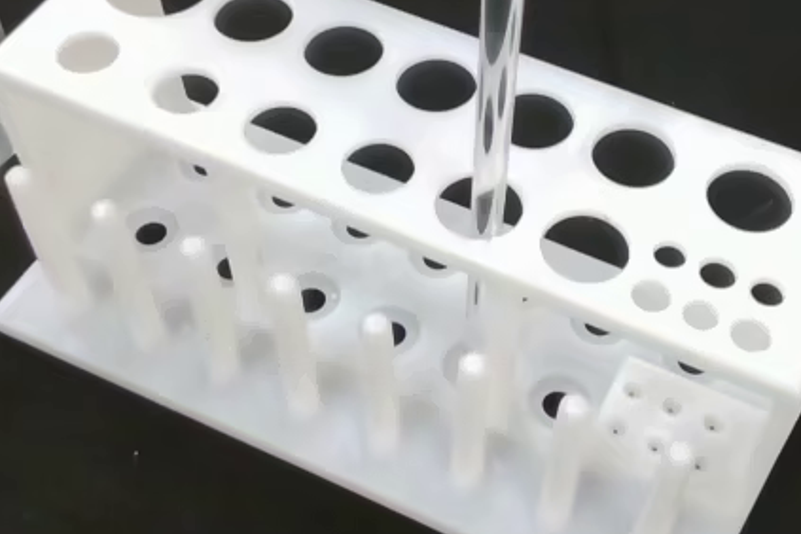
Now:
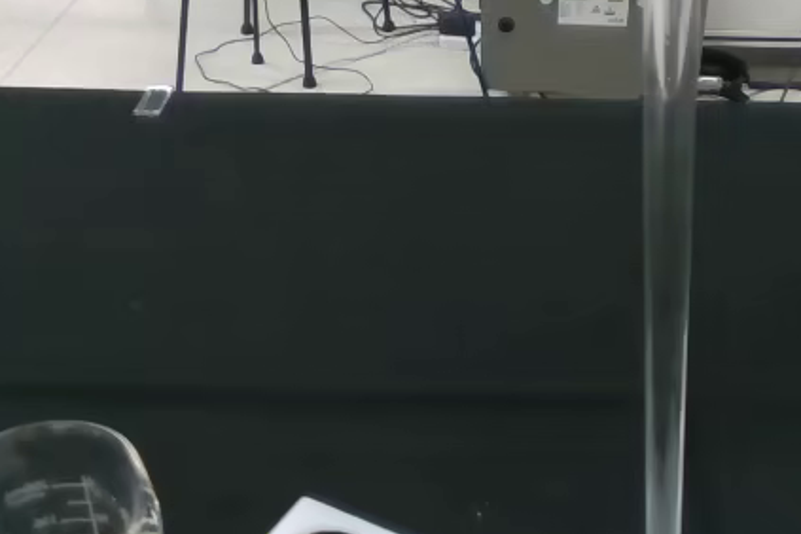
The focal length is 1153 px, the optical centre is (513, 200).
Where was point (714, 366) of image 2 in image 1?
out of view
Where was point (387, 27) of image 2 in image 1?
out of view
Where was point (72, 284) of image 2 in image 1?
out of view
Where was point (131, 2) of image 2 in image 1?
out of view
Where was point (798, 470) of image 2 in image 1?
out of view
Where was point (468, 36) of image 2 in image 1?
out of view
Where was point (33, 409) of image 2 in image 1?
out of view
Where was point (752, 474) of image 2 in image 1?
out of view
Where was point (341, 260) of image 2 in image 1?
out of view
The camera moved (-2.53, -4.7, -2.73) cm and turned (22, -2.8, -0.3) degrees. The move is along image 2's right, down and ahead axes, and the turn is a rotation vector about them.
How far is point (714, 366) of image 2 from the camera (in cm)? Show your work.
In image 1: out of view, so can't triangulate
Depth by eye ≈ 59.0 cm
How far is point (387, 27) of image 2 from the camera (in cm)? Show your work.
In image 1: out of view, so can't triangulate
Depth by eye ≈ 293.2 cm
